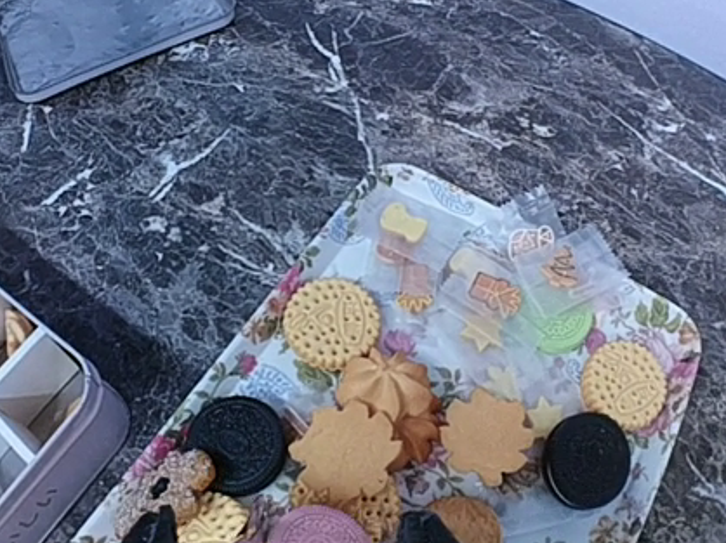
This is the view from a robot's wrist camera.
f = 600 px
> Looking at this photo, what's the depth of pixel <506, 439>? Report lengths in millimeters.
It's roughly 257 millimeters from the lens.
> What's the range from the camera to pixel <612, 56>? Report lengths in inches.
I'd estimate 17.0 inches.
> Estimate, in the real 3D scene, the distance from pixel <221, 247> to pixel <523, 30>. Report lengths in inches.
I'd say 11.8 inches.
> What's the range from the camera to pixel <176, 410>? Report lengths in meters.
Around 0.273 meters.
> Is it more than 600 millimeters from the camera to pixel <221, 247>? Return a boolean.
False
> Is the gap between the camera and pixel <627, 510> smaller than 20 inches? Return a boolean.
True
